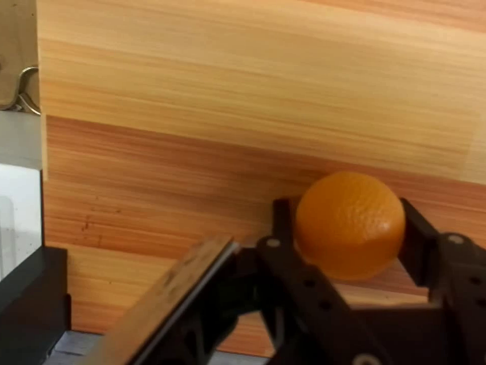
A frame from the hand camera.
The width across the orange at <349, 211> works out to 4.2 centimetres.
